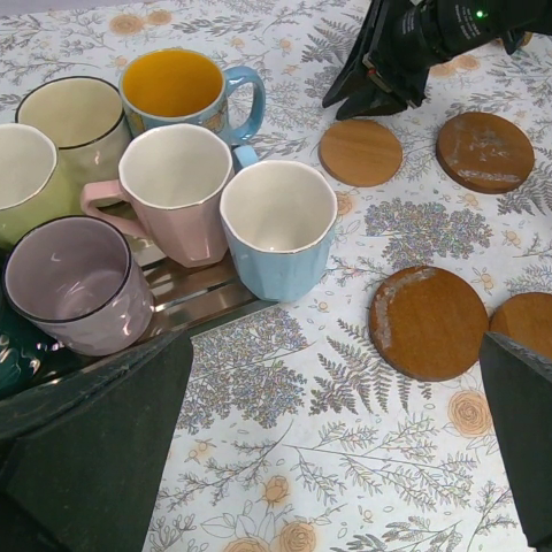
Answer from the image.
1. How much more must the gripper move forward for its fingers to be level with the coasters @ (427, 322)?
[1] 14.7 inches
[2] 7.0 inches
2
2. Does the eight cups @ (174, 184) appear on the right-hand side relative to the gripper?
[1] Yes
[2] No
2
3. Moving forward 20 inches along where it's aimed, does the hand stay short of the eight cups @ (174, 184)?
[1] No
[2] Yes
1
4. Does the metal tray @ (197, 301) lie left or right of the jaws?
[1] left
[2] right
1
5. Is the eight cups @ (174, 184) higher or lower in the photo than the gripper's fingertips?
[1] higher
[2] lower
1
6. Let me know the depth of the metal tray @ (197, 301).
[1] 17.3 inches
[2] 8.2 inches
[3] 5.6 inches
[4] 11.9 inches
1
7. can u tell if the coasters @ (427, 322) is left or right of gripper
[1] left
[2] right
2
